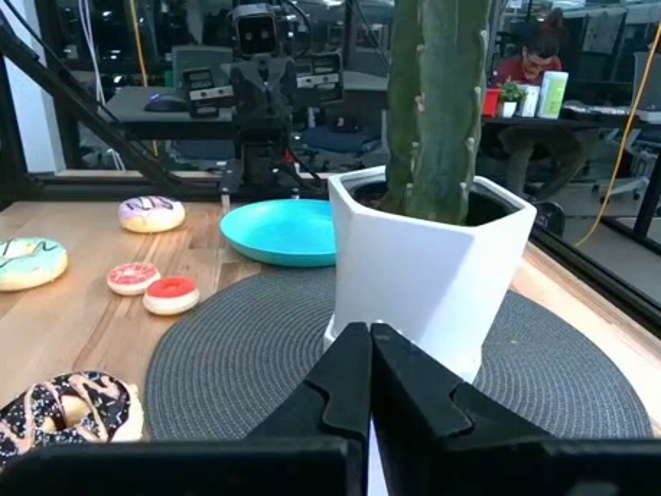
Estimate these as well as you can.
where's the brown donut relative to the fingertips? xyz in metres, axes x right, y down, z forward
[-0.160, 0.071, 0.175]
